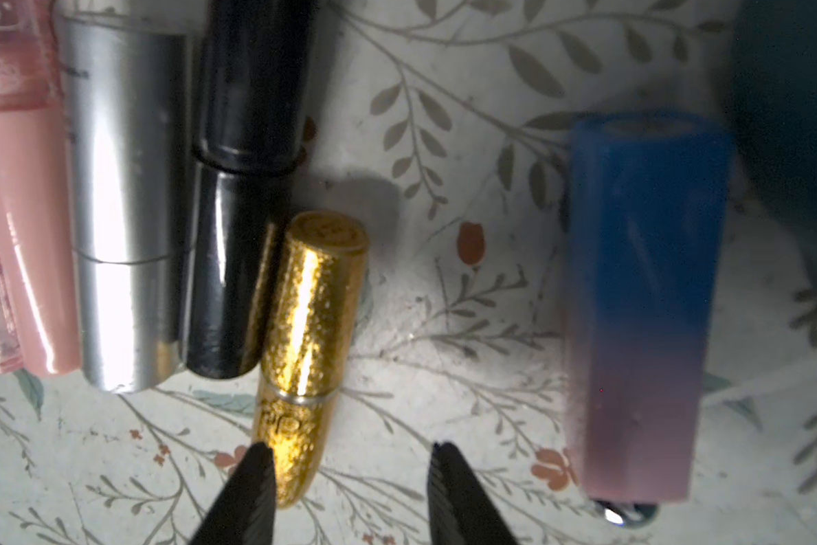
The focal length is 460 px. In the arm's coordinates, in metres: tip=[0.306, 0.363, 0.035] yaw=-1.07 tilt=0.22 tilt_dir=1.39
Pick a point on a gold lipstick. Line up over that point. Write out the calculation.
Gold lipstick: pixel (315, 331)
Where the gripper would land: (379, 389)
Gap right in the picture ≈ -0.012 m
Gap up in the picture ≈ 0.026 m
Picture right, in the arm's axes = (cos(yaw), sin(yaw)) = (cos(-1.07), sin(-1.07)) = (0.480, -0.877)
Picture up, in the arm's axes = (-sin(yaw), cos(yaw)) = (0.877, 0.480)
Move = gap right × picture right + gap up × picture up = -0.012 × (0.480, -0.877) + 0.026 × (0.877, 0.480) = (0.017, 0.023) m
Goal = tip + move = (0.306, 0.363) + (0.017, 0.023) = (0.323, 0.386) m
Length of the move = √(0.017² + 0.023²) = 0.029 m
Already lined up (within 0.02 m)? 0.029 ≥ 0.02, so no
